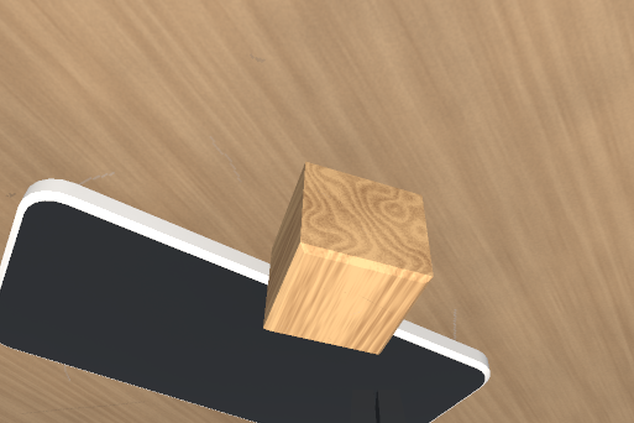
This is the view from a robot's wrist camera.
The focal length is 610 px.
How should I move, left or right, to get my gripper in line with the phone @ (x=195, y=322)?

left

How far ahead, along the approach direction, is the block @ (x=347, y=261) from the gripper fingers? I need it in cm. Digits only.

2

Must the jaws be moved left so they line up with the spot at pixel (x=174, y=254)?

yes

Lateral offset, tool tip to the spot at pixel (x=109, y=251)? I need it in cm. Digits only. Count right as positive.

-7

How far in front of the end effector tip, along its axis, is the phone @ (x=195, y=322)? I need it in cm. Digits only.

5

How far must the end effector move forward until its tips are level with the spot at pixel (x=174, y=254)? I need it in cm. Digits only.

5

